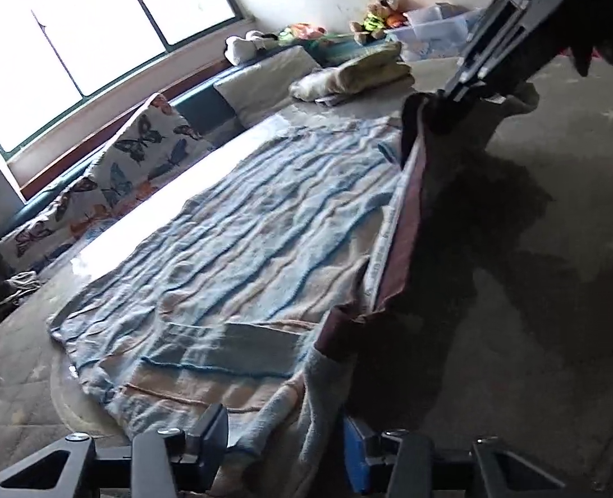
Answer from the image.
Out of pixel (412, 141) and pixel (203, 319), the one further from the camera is pixel (203, 319).
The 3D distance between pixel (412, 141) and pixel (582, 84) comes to 321 millimeters.
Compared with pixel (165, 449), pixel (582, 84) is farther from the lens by 298 millimeters.
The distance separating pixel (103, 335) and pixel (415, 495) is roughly 327 millimeters.
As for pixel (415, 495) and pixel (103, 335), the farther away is pixel (103, 335).
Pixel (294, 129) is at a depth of 572 millimeters.
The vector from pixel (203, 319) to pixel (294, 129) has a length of 365 millimeters.
